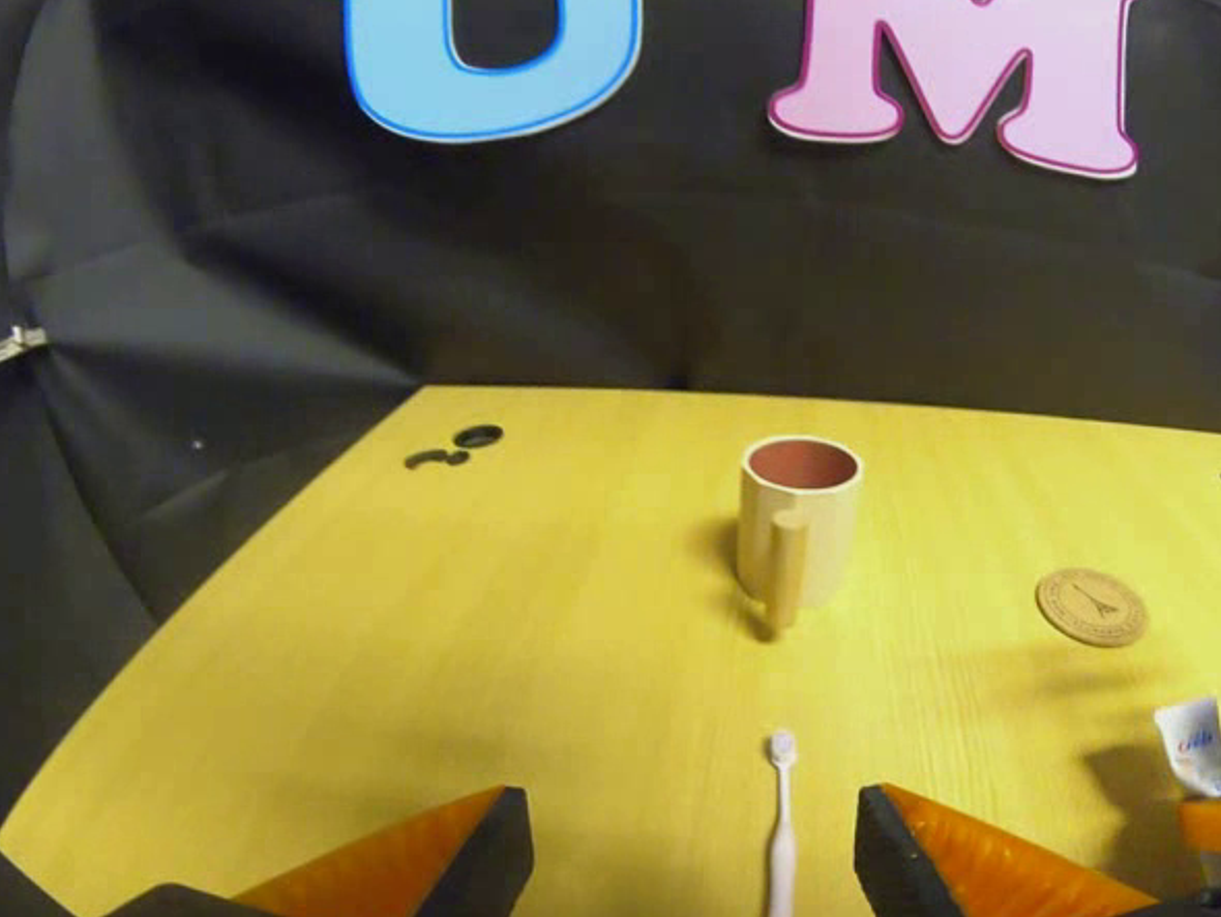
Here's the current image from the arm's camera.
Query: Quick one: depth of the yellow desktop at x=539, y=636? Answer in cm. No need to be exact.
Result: I'd say 40 cm.
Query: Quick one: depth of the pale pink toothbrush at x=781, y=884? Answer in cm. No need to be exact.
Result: I'd say 25 cm.
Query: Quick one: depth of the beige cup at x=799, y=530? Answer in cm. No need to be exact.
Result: I'd say 35 cm.
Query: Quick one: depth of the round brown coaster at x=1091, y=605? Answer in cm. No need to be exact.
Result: I'd say 41 cm.
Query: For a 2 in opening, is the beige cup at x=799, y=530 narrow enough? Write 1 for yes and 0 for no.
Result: 0
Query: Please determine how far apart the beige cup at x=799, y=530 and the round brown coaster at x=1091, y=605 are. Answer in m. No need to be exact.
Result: Just about 0.24 m.
